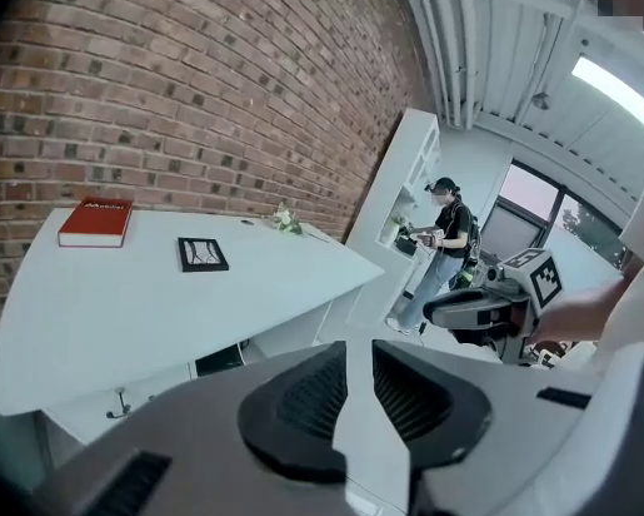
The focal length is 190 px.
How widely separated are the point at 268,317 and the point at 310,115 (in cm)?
93.2

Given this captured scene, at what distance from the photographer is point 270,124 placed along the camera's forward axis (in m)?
0.715

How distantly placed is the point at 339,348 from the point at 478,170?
2.953 meters

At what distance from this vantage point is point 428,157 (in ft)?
4.654

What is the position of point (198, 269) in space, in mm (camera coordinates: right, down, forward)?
(-298, 31, 429)

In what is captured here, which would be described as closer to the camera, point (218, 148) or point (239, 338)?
point (239, 338)

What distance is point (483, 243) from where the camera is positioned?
7.070 ft

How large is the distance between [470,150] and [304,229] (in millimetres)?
2578

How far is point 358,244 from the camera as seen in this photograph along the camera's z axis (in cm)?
159.9

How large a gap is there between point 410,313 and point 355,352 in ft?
2.717

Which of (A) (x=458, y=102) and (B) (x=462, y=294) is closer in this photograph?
(B) (x=462, y=294)

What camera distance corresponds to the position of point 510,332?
0.552ft

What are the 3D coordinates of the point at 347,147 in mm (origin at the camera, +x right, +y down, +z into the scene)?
(147, -729, 1118)

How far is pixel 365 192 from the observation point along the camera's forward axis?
159.3 cm

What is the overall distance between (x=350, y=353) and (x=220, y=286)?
1.287 meters

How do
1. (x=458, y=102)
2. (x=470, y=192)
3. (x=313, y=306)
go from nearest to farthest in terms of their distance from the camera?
(x=313, y=306) < (x=458, y=102) < (x=470, y=192)

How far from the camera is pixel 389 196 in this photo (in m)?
1.392

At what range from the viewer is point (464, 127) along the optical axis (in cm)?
174.3

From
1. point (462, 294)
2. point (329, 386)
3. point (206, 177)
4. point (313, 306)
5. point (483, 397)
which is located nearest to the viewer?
point (483, 397)

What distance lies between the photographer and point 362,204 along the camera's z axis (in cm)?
166.0

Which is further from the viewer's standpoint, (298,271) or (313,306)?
(298,271)

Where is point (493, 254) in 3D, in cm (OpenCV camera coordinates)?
(248.4, -0.7, 209.4)

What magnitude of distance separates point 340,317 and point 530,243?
2.985 metres
